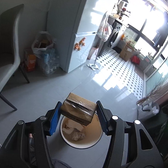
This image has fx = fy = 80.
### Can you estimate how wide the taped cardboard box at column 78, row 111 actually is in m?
I'd estimate 0.045m.

